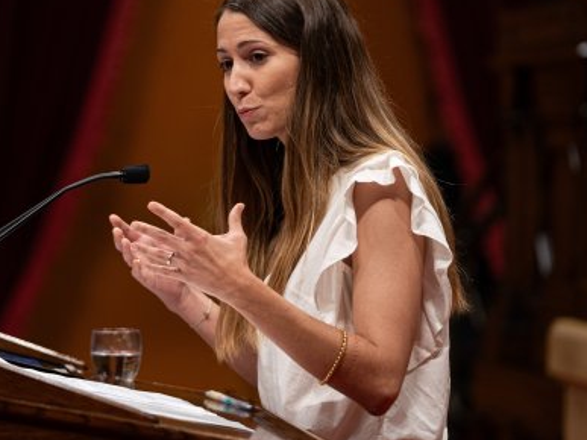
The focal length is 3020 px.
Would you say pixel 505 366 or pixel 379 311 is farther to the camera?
pixel 505 366

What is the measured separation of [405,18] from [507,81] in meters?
2.89

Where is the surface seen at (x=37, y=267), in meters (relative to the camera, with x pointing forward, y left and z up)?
(13.22, 1.12, -0.21)

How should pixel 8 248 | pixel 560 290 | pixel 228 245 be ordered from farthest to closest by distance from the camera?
1. pixel 8 248
2. pixel 560 290
3. pixel 228 245

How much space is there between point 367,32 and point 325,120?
30.2 ft

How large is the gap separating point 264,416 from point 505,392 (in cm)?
643

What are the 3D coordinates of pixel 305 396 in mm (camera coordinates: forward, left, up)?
(4505, -18, -264)

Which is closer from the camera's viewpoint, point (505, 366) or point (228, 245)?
point (228, 245)

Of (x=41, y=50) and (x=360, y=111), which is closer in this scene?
(x=360, y=111)

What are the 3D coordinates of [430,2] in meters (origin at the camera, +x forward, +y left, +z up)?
(13.95, -0.63, 1.01)

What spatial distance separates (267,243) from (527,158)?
6102 millimetres

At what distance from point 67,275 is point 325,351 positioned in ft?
31.1

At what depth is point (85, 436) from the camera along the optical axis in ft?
12.7

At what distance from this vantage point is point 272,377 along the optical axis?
465 centimetres

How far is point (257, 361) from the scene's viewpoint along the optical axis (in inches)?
198

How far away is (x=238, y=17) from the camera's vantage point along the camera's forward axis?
15.6 feet

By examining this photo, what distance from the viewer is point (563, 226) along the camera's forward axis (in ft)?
34.9

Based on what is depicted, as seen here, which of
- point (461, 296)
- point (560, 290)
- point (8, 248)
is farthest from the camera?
point (8, 248)

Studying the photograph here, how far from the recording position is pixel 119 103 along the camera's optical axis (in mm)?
13746

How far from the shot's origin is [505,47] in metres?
11.4

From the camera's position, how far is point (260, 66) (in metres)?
4.73

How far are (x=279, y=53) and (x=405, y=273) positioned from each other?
503 millimetres

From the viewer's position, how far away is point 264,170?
5.13 metres
